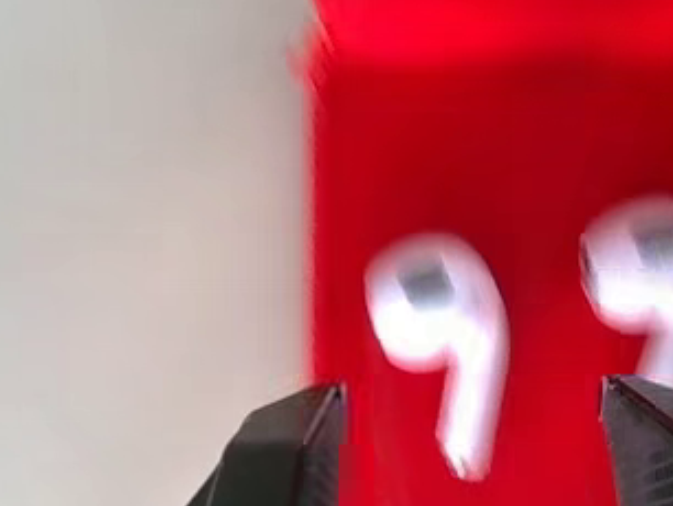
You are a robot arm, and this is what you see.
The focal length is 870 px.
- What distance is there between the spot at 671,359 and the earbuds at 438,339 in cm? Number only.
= 3.8
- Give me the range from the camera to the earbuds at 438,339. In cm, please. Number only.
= 13.1
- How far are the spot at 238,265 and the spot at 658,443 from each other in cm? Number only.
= 8.5
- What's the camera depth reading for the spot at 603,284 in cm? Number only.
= 12.9
